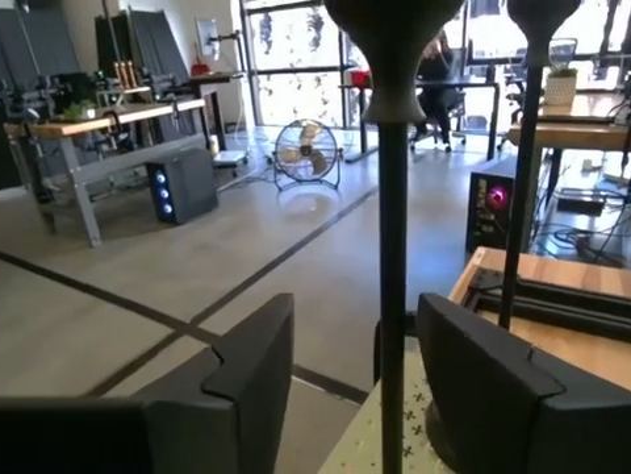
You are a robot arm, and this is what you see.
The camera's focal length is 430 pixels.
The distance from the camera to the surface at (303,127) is 366.6 cm.
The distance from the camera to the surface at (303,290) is 215.8 cm.
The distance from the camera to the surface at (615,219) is 230.0 cm.
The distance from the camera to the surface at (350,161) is 428.4 cm.
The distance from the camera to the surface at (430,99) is 386.9 cm.
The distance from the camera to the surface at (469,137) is 420.5 cm.
